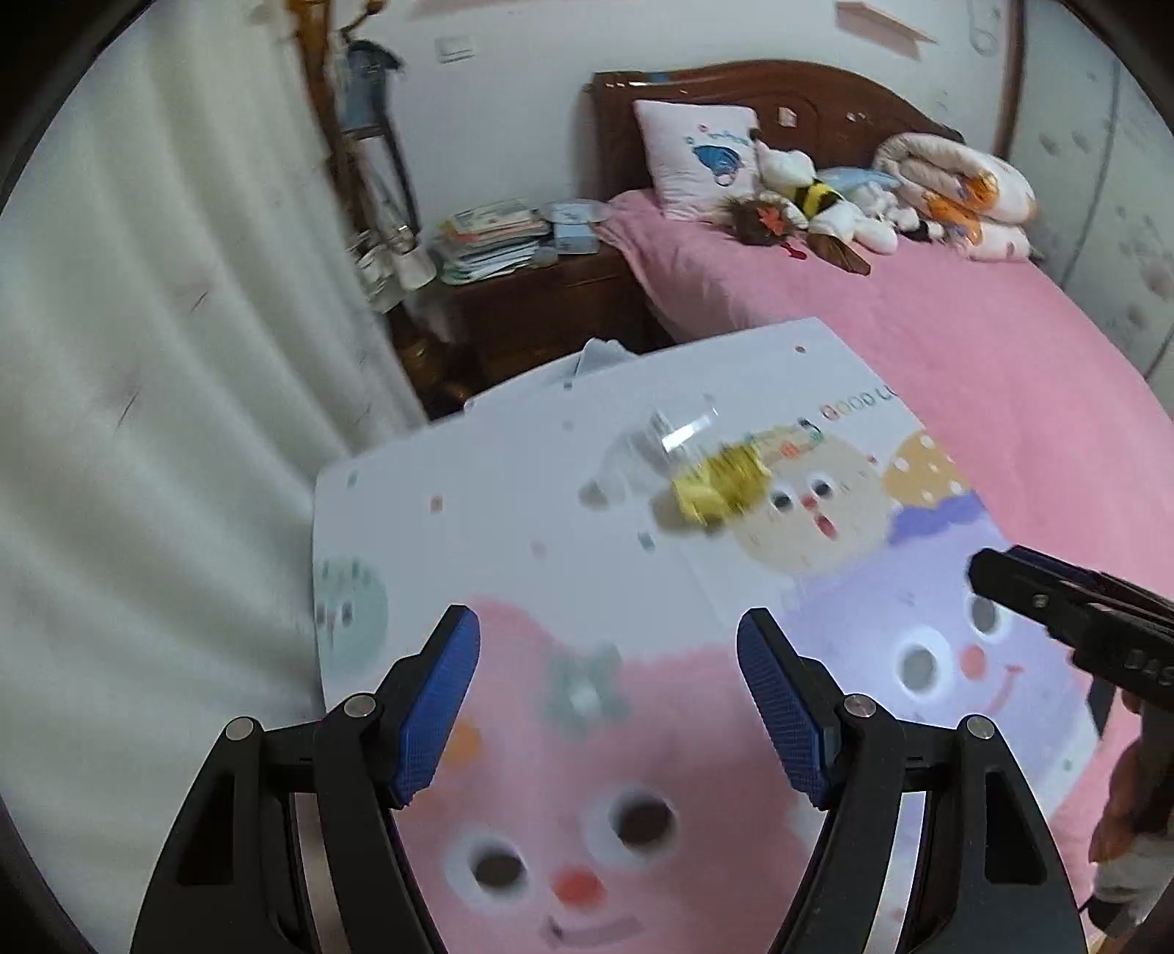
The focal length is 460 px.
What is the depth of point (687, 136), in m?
0.913
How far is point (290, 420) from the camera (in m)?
0.448
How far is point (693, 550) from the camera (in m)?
0.390
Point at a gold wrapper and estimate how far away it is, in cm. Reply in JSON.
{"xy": [727, 481], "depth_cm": 38.1}
